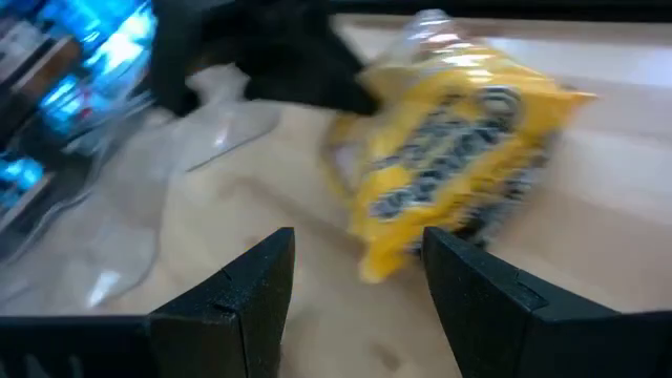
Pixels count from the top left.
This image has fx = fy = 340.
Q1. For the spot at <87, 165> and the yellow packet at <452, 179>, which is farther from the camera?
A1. The spot at <87, 165>

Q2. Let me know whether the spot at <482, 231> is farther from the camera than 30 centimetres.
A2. No

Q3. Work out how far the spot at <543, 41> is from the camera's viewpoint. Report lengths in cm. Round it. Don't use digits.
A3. Twenty-six centimetres

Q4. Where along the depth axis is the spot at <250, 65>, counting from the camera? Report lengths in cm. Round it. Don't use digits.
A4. Eighteen centimetres

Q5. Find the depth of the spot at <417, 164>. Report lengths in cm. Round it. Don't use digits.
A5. Eighteen centimetres

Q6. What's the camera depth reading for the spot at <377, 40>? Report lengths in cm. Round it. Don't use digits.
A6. Thirty-six centimetres

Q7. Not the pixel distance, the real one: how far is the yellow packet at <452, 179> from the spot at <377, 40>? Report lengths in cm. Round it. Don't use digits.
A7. Twenty-five centimetres

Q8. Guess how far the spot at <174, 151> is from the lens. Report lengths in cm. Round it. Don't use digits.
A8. Forty-five centimetres

